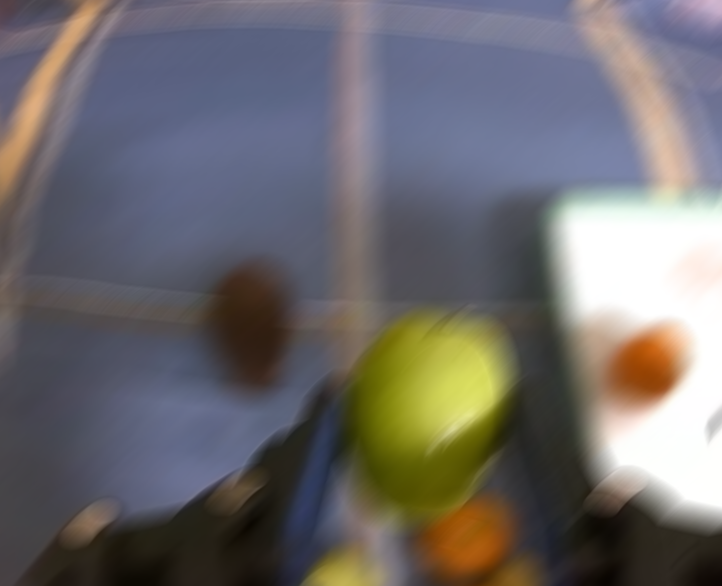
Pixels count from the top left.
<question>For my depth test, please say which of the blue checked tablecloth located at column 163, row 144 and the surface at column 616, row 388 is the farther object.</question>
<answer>The blue checked tablecloth located at column 163, row 144.</answer>
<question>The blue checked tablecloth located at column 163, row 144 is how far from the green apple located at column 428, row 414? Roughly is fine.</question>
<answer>About 241mm.</answer>
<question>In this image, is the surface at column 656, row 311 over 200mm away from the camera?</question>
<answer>Yes.</answer>
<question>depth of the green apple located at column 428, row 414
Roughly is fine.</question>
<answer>About 104mm.</answer>
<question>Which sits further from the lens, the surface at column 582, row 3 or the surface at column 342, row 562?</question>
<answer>The surface at column 582, row 3.</answer>
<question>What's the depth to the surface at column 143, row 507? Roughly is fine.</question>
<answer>About 199mm.</answer>
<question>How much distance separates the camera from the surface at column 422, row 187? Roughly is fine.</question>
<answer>About 269mm.</answer>
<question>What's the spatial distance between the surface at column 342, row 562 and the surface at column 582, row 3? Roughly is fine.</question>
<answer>About 448mm.</answer>
